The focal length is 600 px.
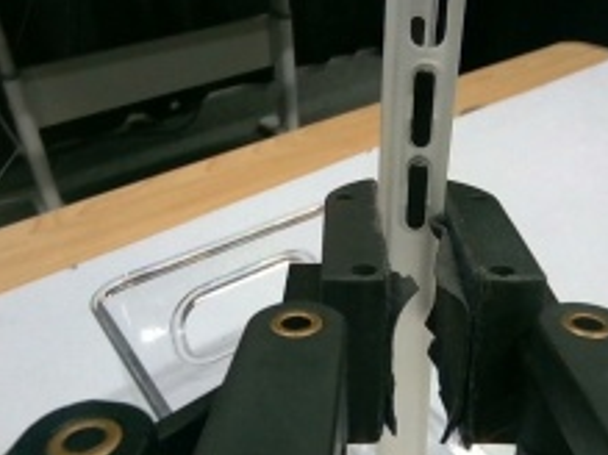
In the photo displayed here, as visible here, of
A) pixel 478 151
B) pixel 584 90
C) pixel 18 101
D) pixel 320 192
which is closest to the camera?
pixel 320 192

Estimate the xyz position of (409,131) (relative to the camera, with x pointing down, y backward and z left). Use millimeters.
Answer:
(-15, -97, -17)

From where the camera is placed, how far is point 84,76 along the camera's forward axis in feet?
5.102

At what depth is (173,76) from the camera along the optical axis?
1.694 m

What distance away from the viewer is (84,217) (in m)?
0.385

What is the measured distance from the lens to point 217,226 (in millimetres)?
340

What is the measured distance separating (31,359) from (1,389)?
0.018 m

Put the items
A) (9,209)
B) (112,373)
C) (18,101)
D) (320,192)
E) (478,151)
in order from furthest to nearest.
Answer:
(9,209)
(18,101)
(478,151)
(320,192)
(112,373)

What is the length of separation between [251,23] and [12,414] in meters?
1.646

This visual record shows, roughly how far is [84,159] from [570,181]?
1.647 metres

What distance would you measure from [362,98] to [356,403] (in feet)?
6.880

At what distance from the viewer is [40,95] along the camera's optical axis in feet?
4.935

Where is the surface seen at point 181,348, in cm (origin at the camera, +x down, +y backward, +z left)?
(5.0, -25.1, 5.0)

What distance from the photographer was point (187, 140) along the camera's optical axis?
1.906m

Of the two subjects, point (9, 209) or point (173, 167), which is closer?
point (9, 209)

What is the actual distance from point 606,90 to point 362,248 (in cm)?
48.0

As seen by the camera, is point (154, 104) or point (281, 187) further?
point (154, 104)

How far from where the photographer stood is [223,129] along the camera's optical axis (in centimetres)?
196.3

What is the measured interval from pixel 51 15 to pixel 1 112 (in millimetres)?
288

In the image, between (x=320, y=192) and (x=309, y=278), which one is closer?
(x=309, y=278)

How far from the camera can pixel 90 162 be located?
1.778 m

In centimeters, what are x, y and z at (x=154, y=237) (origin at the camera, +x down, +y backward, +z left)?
(0.6, -33.5, 8.0)

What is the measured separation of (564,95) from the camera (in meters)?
0.483
